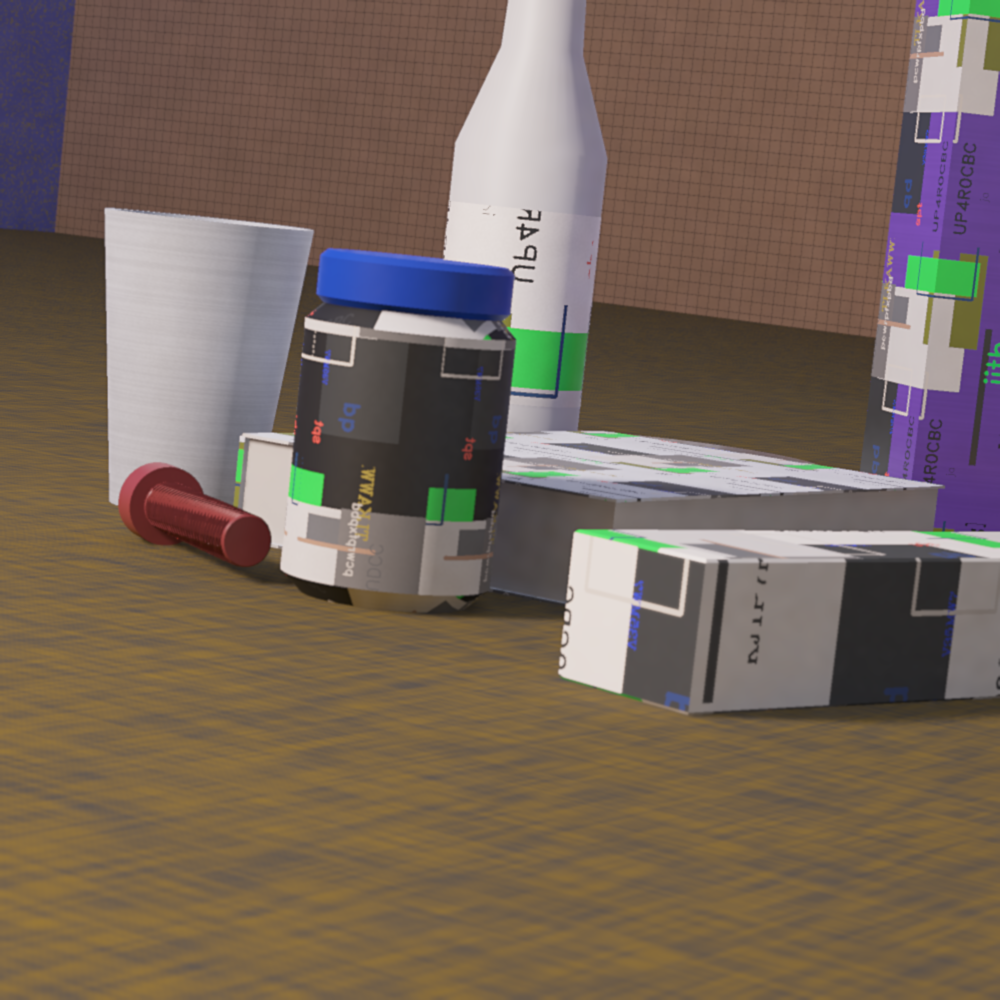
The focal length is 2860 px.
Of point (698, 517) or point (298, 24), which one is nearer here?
point (698, 517)

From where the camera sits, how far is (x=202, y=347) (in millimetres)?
958

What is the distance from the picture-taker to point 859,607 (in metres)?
0.719

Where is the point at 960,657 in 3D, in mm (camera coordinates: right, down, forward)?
(121, 41, 749)

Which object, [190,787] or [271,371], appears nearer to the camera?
[190,787]

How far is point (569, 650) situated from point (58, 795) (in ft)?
0.699

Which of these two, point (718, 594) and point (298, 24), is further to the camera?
point (298, 24)

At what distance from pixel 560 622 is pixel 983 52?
1.164 ft

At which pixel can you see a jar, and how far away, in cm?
[400,432], 79.1 cm

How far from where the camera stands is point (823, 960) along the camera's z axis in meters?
0.466

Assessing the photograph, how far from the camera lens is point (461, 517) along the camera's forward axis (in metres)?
0.801

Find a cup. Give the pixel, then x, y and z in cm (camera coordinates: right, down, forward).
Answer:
[196,339], at (-10.2, -5.4, 95.7)

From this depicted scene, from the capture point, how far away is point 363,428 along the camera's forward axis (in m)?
0.792

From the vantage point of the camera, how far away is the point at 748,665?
0.695 meters

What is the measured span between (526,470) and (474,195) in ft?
0.772

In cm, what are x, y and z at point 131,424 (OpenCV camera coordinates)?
(-12.5, -2.6, 97.0)

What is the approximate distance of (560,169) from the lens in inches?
43.24

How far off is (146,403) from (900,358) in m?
0.303

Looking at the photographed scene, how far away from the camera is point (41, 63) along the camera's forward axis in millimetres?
4258
